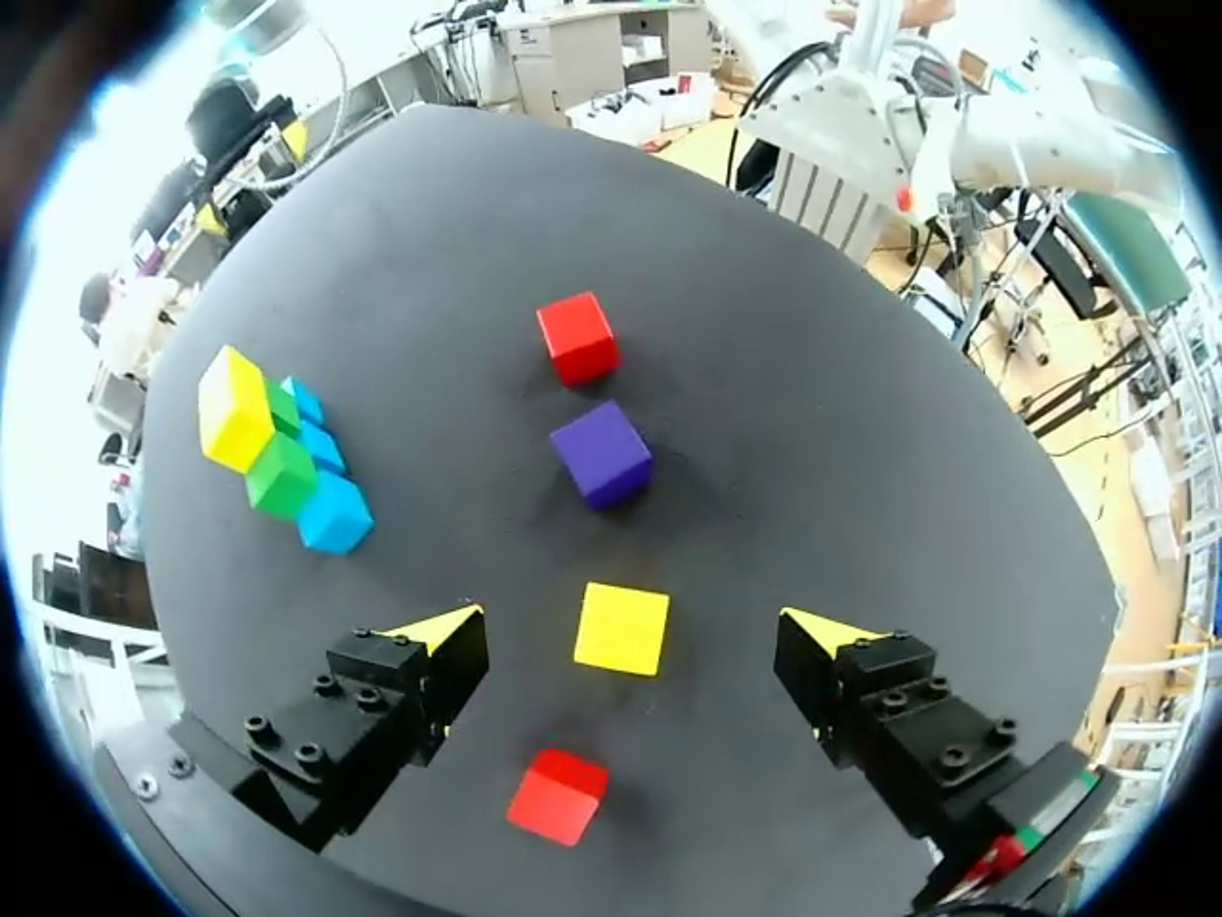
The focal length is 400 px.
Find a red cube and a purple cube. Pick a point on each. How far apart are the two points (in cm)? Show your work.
Red cube: at (579, 335), depth ≈ 17.6 cm
Purple cube: at (600, 447), depth ≈ 15.8 cm
Difference in the image plane ≈ 5.4 cm
Depth difference = 17.6 - 15.8 = 1.8 cm
Straight-line distance = sqrt(difference in the image plane^2 + depth difference^2) = sqrt(5.4^2 + 1.8^2) = 5.7 cm
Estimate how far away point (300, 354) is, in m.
0.230
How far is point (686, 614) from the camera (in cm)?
16.4
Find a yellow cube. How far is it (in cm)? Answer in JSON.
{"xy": [621, 629], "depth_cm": 13.6}
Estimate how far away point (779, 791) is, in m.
0.132
